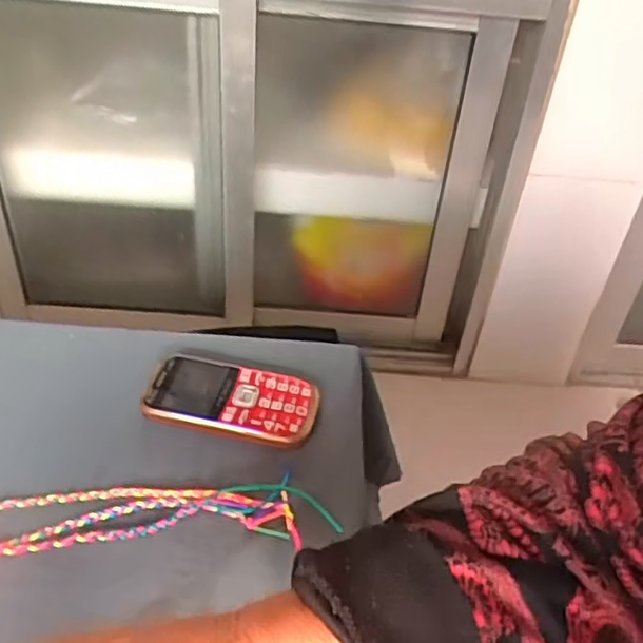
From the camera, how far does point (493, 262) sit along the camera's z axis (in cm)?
128.1

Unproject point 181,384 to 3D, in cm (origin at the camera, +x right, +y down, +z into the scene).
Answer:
(-10.8, 4.8, 52.0)

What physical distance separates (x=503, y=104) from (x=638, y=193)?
1.000ft

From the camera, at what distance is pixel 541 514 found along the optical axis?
30.6 cm

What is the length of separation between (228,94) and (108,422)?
0.537 meters

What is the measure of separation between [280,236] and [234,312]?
7.21 inches

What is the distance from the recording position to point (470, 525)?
0.996 feet

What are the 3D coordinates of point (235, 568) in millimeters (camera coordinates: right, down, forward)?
(-53, 154, 419)

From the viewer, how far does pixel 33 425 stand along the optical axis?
542 mm

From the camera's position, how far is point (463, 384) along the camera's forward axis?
1240 mm

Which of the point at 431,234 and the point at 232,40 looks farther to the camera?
the point at 431,234

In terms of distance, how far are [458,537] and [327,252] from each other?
91.6 centimetres

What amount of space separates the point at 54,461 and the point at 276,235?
66.2 cm

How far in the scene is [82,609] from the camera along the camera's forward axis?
0.393m

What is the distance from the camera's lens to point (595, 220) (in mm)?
1181

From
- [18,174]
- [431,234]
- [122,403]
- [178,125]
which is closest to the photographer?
[122,403]

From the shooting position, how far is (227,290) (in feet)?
3.970

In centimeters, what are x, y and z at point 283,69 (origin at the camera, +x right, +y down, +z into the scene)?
(-6.5, -42.4, 113.1)

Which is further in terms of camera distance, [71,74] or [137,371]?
[71,74]

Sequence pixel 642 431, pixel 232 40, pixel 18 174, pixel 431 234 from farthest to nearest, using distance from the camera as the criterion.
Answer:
pixel 431 234 → pixel 18 174 → pixel 232 40 → pixel 642 431

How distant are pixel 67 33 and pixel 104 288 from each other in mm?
425

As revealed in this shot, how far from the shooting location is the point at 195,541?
433 mm

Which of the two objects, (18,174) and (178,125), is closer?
(178,125)
